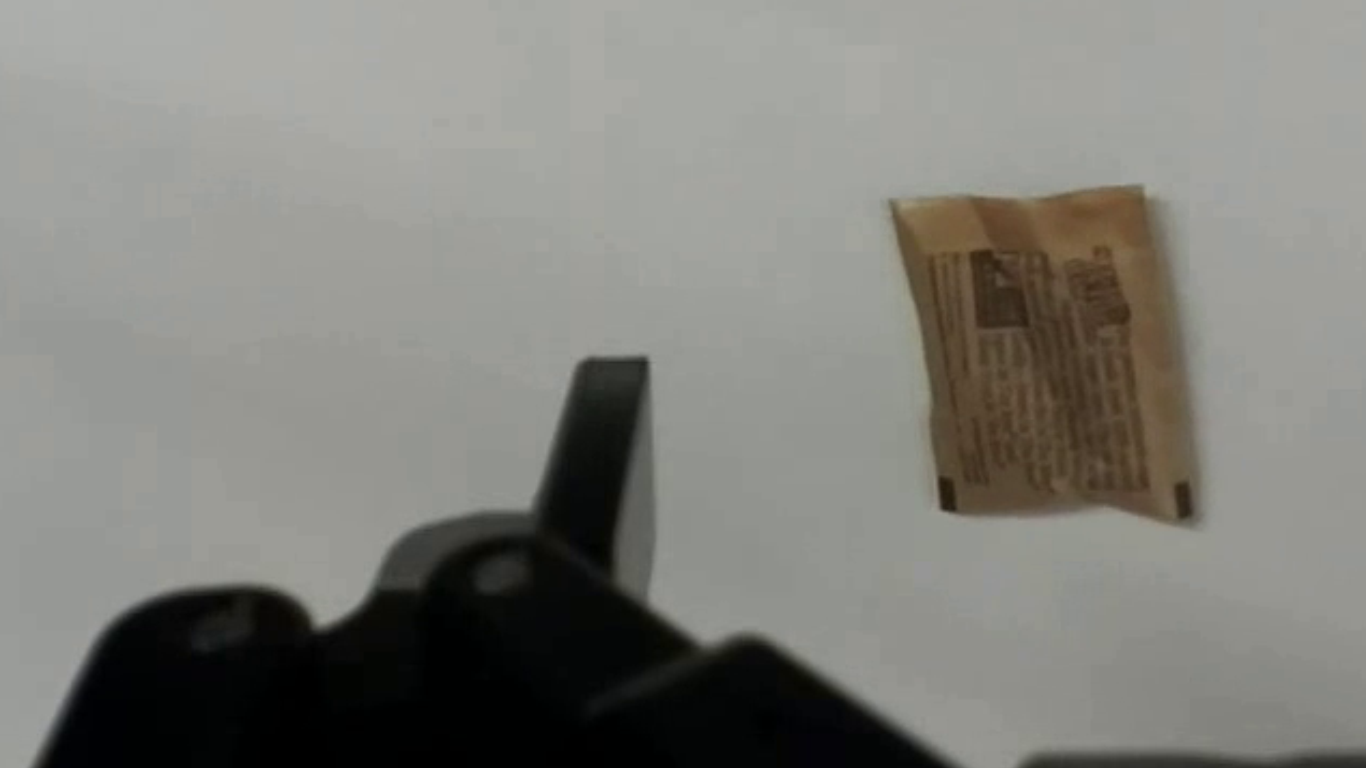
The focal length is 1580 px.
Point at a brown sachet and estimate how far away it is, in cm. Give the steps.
Position in the image: (1040, 278)
Endpoints: (1024, 200), (1068, 506)
Size in pixels = sqrt((1068 - 1024)^2 + (506 - 200)^2) = 309 px
True size ≈ 5.8 cm
Distance from the camera = focal length * true size / size in pixels = 1580 * 5.8 / 309 = 29.7 cm
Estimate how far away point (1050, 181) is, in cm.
27.6
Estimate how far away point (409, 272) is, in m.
0.341
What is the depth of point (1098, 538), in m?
0.293
